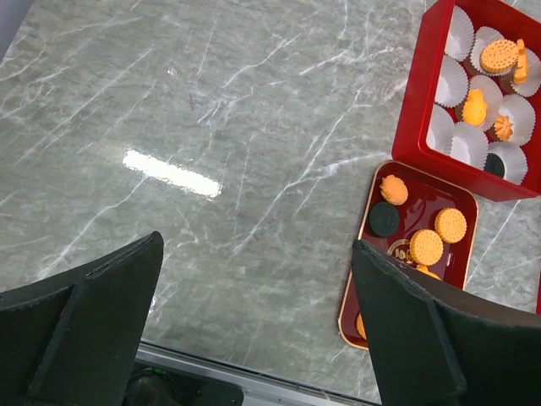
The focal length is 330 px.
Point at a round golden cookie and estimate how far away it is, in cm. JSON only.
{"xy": [451, 226], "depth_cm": 44.9}
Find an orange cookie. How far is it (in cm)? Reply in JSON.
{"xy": [500, 55], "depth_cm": 48.3}
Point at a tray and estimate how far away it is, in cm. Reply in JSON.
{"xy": [433, 194], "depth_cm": 46.1}
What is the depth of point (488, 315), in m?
0.067
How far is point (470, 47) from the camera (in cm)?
47.1
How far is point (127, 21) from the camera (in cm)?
38.5
